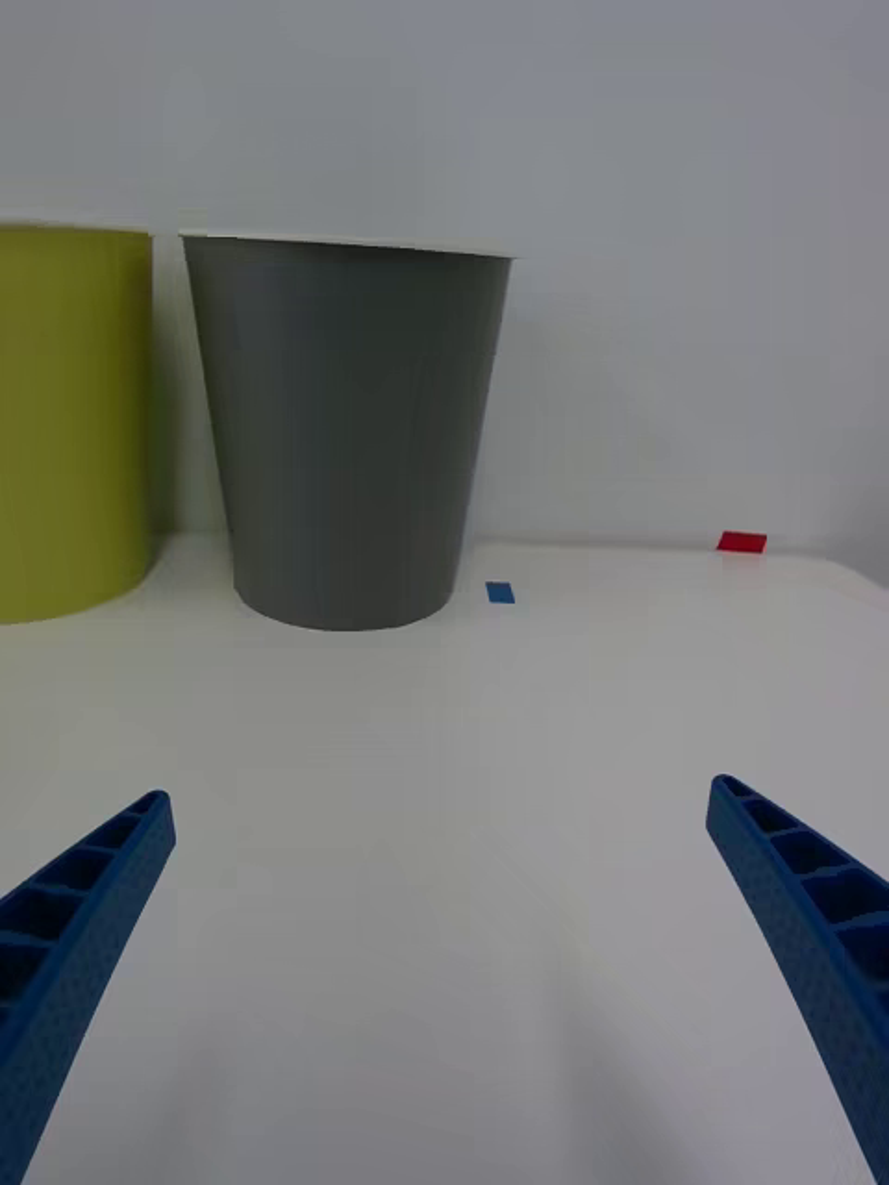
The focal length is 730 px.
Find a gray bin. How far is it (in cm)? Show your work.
Position in the image: (347, 426)
Endpoints: (322, 628), (347, 244)
Apparent size = √((347 − 322)² + (628 − 244)²) = 385 px
True size ≈ 22.6 cm
Depth = focal length × true size ÷ apparent size = 730 × 22.6 ÷ 385 = 42.9 cm
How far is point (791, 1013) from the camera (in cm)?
24.2
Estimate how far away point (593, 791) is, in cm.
34.1
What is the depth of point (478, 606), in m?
0.521
